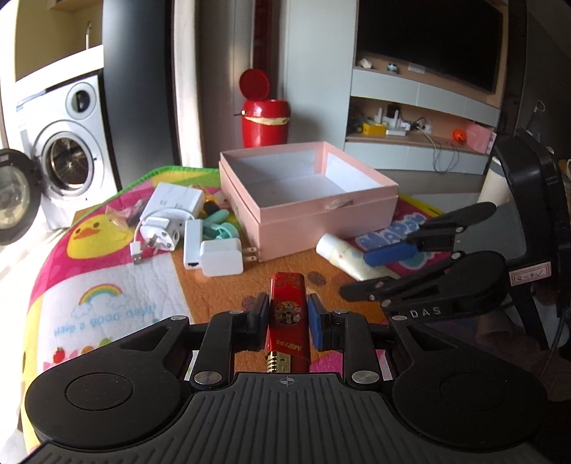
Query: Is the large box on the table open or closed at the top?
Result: It is open at the top.
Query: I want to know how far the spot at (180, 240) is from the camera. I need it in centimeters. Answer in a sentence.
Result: It's 32.7 centimeters away.
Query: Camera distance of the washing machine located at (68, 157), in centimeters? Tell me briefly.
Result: 109.4 centimeters from the camera.
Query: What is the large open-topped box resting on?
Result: The table with the colourful cloth
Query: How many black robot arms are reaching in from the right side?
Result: One
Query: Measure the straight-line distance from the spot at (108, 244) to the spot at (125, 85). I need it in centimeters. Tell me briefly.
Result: Around 103.1 centimeters, point to point.
